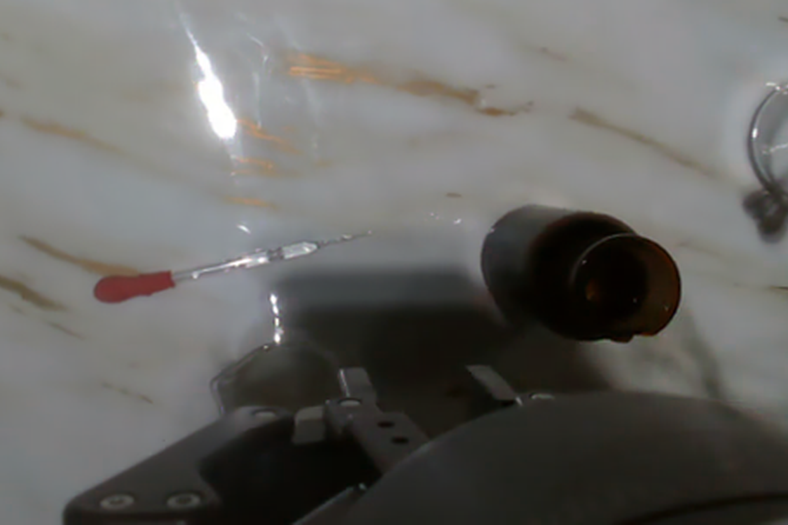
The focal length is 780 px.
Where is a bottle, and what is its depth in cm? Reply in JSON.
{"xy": [580, 275], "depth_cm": 30.7}
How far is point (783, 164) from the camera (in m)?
0.411
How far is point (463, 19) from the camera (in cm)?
40.1
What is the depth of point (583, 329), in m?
0.315
